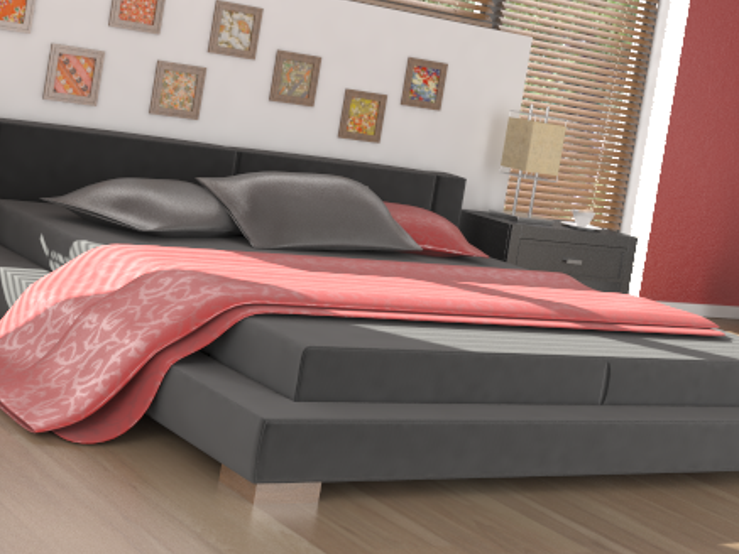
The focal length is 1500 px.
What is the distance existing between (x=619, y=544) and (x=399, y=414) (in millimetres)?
560

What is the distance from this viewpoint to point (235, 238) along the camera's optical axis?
5.04m

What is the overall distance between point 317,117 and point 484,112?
84cm

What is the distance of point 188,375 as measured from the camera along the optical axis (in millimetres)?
3451

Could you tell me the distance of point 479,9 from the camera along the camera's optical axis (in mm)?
6590

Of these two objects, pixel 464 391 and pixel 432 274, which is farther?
pixel 432 274

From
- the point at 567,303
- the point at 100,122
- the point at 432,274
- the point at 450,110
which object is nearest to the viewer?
the point at 567,303

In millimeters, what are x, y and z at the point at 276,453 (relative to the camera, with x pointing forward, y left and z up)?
(3180, 192, -364)

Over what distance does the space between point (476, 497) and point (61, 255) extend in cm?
162

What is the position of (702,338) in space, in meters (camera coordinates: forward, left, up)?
(4.49, -1.00, -0.18)

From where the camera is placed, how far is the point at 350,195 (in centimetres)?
523

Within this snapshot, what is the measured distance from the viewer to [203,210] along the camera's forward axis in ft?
16.1

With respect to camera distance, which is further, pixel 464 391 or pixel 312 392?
pixel 464 391

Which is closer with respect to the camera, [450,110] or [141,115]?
[141,115]

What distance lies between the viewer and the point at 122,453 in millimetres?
3432

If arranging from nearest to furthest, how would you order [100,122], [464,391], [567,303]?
1. [464,391]
2. [567,303]
3. [100,122]

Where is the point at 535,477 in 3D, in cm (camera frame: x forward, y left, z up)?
(381, -42, -50)

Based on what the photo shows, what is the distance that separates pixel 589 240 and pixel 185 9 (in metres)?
1.95

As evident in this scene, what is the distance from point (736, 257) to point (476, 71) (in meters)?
2.03

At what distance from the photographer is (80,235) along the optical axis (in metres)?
4.52

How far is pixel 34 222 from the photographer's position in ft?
15.5

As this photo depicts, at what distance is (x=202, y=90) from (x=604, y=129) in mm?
2335

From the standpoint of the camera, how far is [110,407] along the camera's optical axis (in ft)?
11.8
